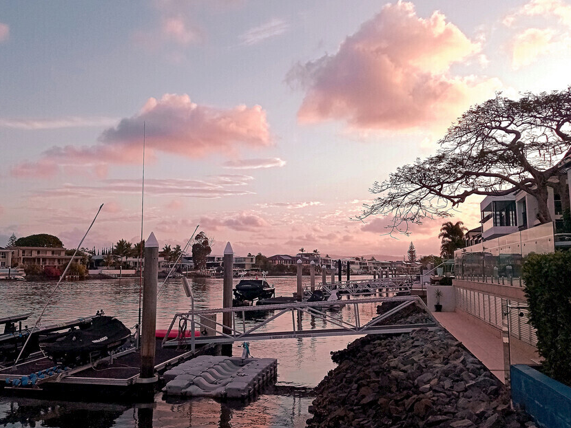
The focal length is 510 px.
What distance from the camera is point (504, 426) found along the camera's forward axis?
9.13 metres

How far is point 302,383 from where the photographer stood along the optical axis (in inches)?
791

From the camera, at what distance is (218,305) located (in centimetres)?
6408

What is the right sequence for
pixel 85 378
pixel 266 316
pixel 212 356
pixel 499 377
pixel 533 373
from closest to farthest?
pixel 533 373 < pixel 499 377 < pixel 85 378 < pixel 212 356 < pixel 266 316

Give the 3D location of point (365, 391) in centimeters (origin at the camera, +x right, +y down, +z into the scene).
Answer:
(227, 507, 1467)

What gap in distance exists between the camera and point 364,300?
20.9 metres

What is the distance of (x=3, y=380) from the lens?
55.7 ft

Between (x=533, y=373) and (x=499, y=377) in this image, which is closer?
(x=533, y=373)

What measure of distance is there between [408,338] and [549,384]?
42.5ft

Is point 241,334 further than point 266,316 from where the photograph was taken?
No

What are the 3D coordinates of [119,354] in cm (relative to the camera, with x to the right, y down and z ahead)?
(-675, 569, 2052)

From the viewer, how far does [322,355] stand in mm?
26763

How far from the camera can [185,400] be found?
54.0 ft

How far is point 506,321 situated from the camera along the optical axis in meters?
12.5

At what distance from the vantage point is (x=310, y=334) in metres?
20.5

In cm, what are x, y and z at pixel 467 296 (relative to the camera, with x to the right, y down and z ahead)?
(866, 392, 2460)

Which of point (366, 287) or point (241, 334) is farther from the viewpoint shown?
point (366, 287)

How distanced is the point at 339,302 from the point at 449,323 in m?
5.24

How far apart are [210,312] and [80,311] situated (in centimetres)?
3540

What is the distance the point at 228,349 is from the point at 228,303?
2350 mm

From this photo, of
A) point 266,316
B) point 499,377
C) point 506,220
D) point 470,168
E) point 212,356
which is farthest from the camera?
point 506,220

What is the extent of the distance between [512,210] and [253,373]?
159 ft

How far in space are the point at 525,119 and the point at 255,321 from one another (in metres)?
26.3
